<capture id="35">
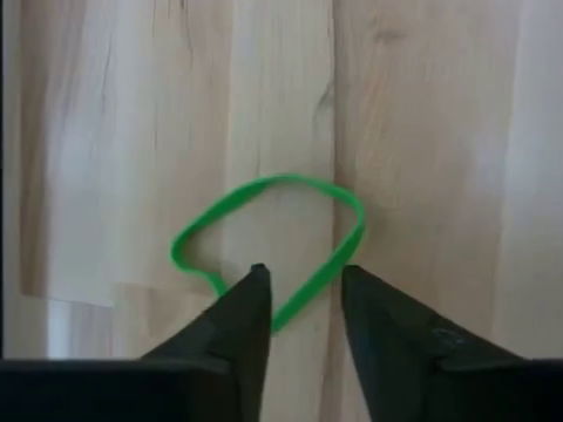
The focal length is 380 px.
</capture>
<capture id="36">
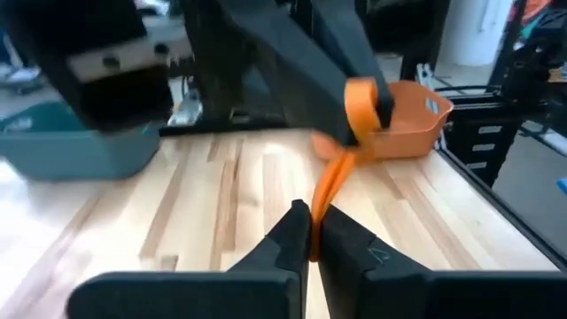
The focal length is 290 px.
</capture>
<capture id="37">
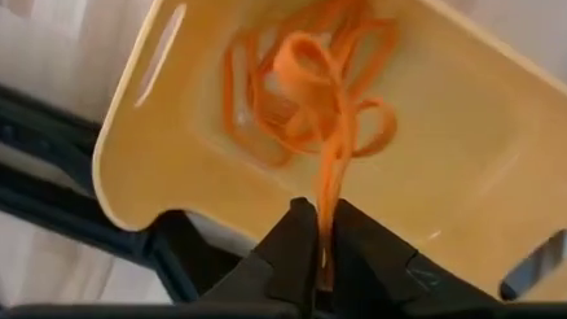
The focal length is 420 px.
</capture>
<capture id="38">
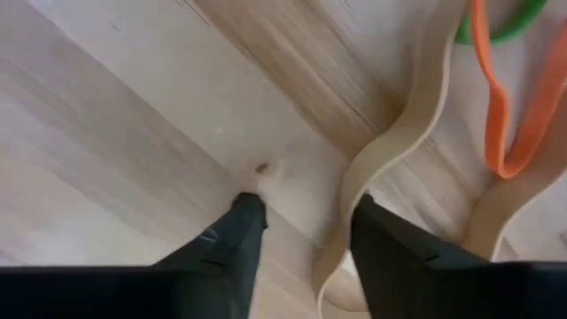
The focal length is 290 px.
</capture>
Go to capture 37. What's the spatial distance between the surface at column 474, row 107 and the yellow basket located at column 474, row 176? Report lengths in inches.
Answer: 1.7
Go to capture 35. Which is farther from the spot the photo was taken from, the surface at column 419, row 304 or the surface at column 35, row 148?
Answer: surface at column 35, row 148
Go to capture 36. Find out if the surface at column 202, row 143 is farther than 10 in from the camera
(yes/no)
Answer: Yes
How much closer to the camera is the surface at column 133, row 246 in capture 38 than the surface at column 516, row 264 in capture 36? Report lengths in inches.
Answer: 6.3
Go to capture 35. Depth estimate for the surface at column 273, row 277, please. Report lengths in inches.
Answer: 5.0
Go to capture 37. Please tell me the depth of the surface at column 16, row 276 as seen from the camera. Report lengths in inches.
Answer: 12.4
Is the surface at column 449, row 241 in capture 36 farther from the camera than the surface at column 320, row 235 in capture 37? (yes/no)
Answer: Yes
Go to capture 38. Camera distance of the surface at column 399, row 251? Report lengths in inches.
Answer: 2.7
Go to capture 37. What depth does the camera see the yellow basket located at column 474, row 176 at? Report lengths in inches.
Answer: 9.7
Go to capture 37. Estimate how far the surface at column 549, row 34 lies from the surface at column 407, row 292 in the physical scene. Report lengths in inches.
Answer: 8.1
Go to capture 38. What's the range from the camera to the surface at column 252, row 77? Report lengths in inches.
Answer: 3.3
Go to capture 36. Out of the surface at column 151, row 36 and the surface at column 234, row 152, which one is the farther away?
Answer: surface at column 234, row 152
